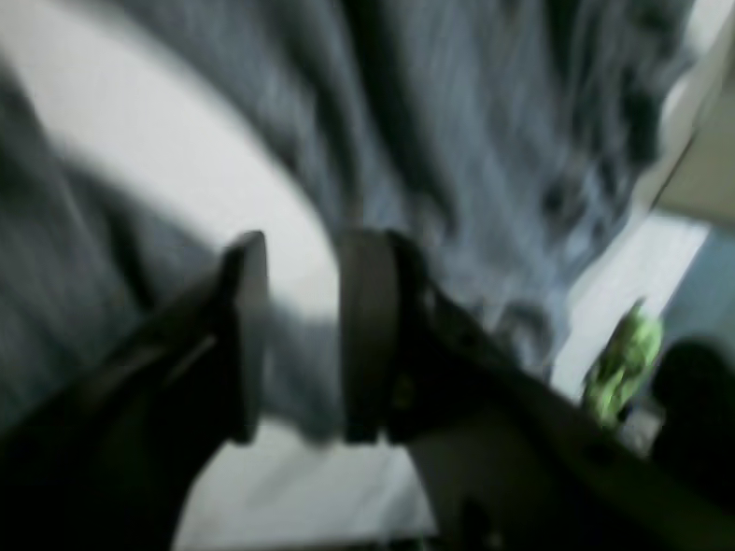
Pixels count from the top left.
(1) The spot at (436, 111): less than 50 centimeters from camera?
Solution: Yes
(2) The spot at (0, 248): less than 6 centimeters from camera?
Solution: No
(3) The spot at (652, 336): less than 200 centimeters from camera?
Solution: Yes
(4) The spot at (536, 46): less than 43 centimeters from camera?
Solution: Yes
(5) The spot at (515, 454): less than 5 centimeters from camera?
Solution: No
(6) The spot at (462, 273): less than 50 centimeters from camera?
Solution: Yes
